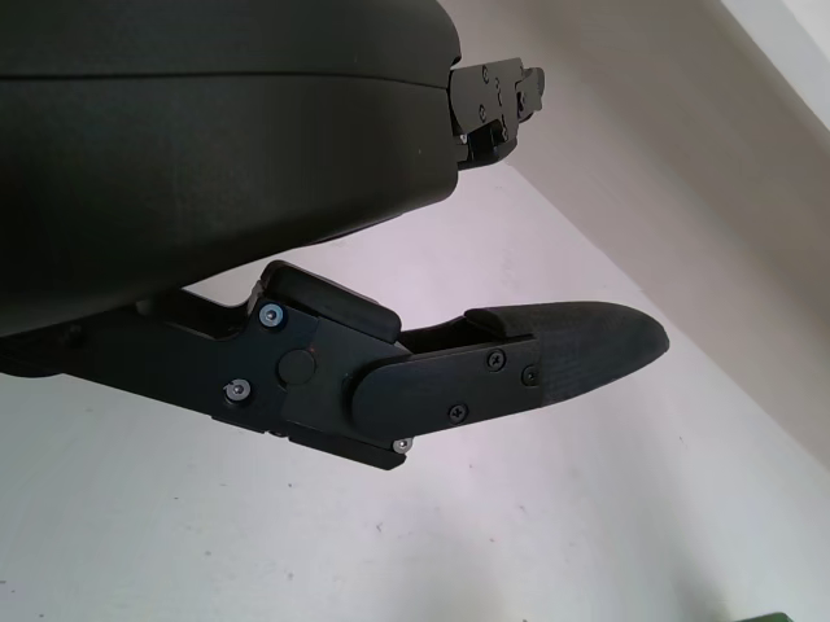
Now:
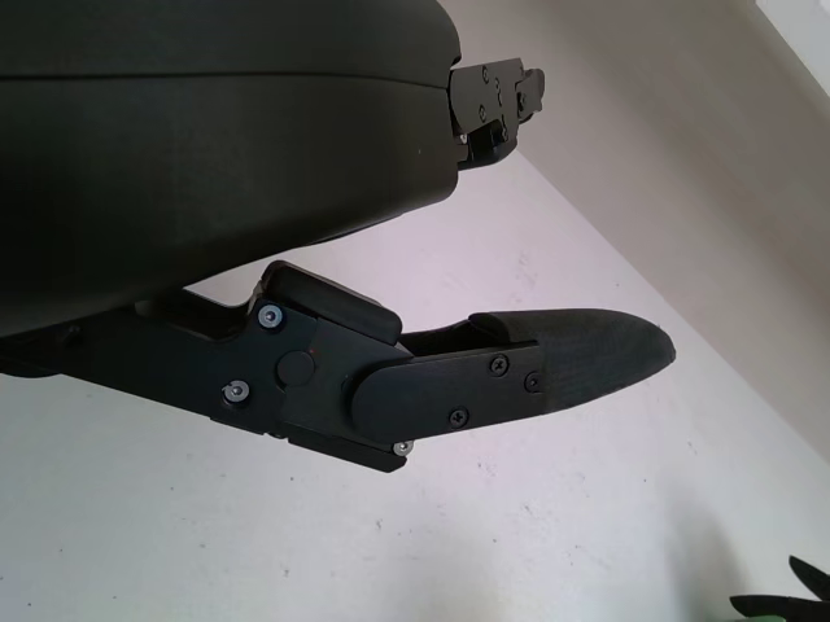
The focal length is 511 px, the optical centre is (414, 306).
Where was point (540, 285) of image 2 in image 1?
[528, 289]
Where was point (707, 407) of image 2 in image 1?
[693, 405]
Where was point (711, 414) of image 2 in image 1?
[697, 411]
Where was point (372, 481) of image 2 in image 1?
[371, 484]
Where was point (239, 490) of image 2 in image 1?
[240, 496]
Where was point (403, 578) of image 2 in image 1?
[404, 580]
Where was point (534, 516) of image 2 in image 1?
[530, 515]
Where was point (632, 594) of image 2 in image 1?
[626, 589]
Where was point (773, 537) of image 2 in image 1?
[760, 530]
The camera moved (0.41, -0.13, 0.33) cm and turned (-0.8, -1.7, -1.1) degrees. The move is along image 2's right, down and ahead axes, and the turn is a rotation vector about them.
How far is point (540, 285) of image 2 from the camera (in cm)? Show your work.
Same point in image 1: (528, 289)
Lens distortion: small
Corrected for the turn = (528, 289) rotated by (0.8, 1.7, 1.1) degrees = (544, 284)
Shift in x = 544 - 540 = 4 px, too small to triangulate
Depth: about 35.5 cm
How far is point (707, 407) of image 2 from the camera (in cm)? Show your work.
Same point in image 1: (693, 405)
Lens distortion: small
Corrected for the turn = (693, 405) rotated by (0.8, 1.7, 1.1) degrees = (710, 405)
Shift in x = 710 - 707 = 3 px, too small to triangulate
Depth: about 39.7 cm
